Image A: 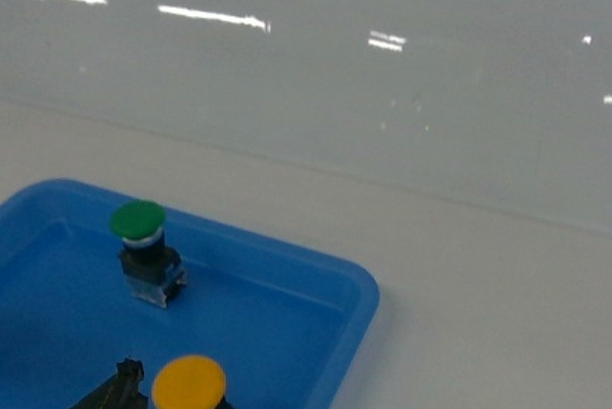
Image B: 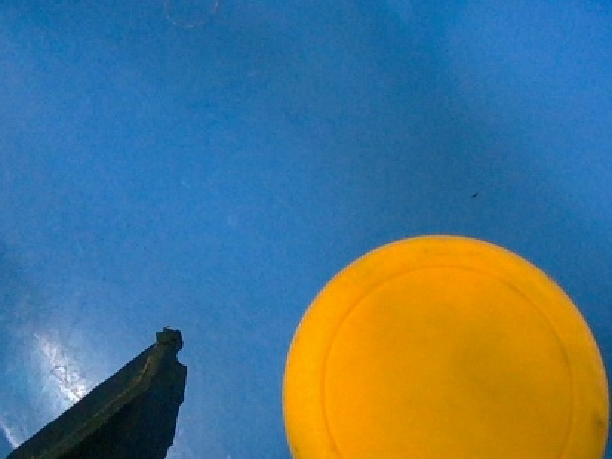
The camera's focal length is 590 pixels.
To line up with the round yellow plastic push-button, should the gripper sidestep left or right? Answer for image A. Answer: left
